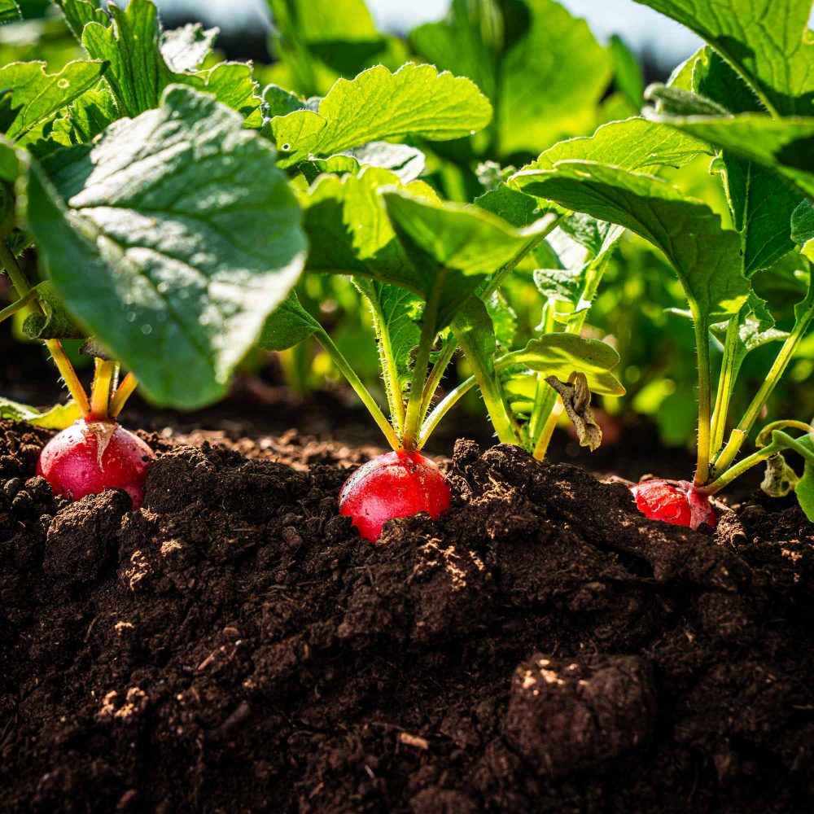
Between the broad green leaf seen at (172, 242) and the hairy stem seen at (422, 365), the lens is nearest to the broad green leaf.
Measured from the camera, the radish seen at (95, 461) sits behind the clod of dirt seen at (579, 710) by 0.068 m.
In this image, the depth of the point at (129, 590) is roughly 0.304 m.
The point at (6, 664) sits 0.301 m from the camera.
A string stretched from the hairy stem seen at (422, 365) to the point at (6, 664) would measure 0.129 m.
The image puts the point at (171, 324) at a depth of 0.252 m.
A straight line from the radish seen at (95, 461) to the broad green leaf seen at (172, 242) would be 0.095 m long.
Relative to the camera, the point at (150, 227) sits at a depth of 0.265 m.
